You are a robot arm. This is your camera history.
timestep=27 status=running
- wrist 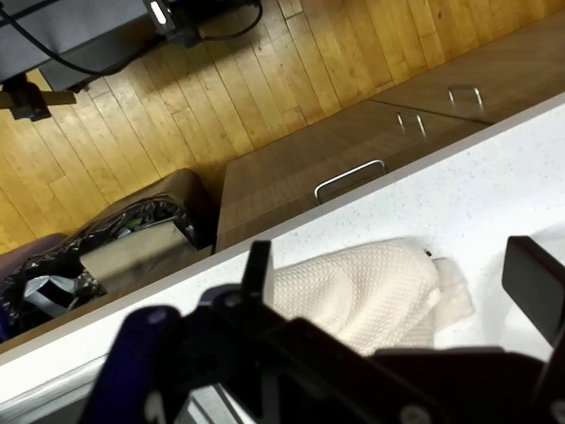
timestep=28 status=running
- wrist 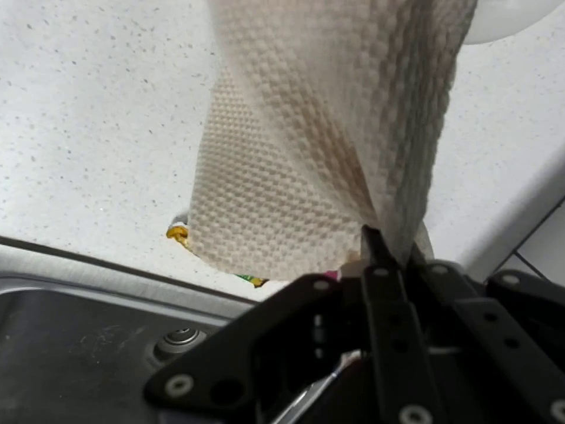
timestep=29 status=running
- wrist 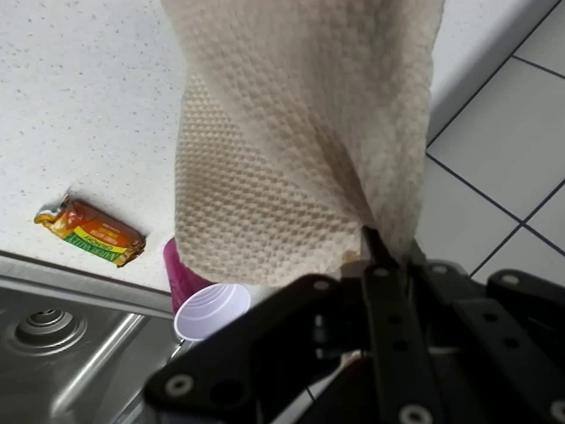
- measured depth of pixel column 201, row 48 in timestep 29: 16.8cm
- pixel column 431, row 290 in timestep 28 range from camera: 11.6cm
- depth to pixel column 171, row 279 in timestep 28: 43.0cm
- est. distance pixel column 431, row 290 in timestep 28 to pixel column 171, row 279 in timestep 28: 35.0cm
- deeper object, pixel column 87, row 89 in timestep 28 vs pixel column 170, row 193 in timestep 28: Pixel column 170, row 193 in timestep 28
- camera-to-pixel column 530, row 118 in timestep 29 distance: 60.1cm
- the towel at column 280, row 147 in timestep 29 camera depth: 16.1cm
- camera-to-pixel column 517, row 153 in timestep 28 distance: 46.4cm
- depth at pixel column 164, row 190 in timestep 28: 37.2cm
